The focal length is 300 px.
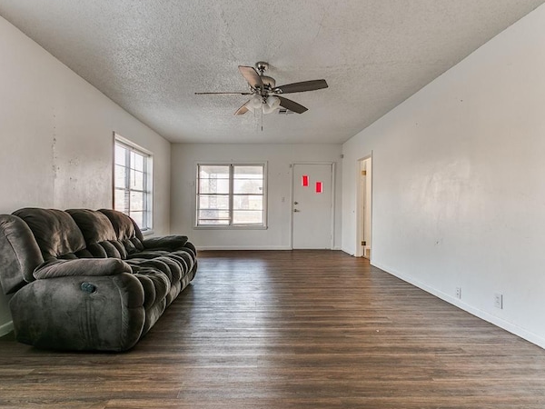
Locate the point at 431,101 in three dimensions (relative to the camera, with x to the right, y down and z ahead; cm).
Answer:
(191, -125, 366)

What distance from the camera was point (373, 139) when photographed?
541cm

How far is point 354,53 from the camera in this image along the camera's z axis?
289 centimetres

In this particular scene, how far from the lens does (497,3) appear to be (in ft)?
7.20

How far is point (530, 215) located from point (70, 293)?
3.45 meters

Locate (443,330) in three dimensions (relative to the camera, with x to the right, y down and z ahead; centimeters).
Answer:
(144, 106, 259)

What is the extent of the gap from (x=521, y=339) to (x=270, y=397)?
2085 mm

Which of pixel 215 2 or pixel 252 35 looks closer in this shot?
pixel 215 2

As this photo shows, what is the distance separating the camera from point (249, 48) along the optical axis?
2.77m

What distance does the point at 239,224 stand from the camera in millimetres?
7177

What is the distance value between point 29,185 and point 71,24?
1.42 m

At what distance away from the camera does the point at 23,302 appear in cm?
210

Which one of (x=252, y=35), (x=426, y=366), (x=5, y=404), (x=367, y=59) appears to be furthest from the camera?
(x=367, y=59)

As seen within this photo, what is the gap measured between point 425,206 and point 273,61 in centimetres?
249

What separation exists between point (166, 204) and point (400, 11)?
5835mm

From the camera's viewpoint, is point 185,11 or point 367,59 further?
point 367,59

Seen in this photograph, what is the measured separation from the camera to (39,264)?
2.16 meters

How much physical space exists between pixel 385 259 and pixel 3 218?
4.76 meters

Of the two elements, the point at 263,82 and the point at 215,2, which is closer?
the point at 215,2

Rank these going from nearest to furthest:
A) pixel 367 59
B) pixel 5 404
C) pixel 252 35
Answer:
pixel 5 404 < pixel 252 35 < pixel 367 59

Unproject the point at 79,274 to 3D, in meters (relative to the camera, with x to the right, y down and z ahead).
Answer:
(-1.36, 0.49, 2.10)

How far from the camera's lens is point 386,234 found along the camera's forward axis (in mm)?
4877

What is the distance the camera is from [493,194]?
2.72 meters
